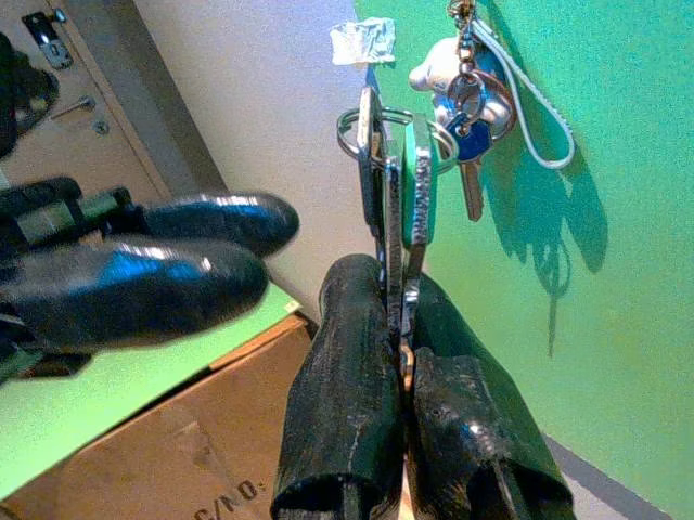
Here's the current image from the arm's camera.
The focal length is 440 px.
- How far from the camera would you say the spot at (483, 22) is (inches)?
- Depth: 6.2 in.
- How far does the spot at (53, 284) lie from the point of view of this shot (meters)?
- Approximately 0.106 m.
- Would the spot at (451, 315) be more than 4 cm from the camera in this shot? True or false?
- True
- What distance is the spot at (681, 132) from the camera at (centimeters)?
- That's 13.7 cm.
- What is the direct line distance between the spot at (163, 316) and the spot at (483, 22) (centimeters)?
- Roughly 14.9 cm.
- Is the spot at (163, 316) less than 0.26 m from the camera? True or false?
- True
